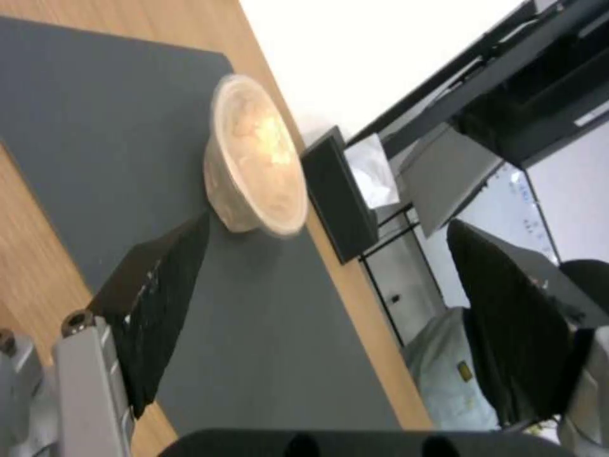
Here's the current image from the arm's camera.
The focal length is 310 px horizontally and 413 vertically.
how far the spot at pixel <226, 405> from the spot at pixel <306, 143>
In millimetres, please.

about 570 mm

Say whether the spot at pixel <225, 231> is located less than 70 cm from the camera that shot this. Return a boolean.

true

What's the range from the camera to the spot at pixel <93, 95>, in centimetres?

about 25.9 cm

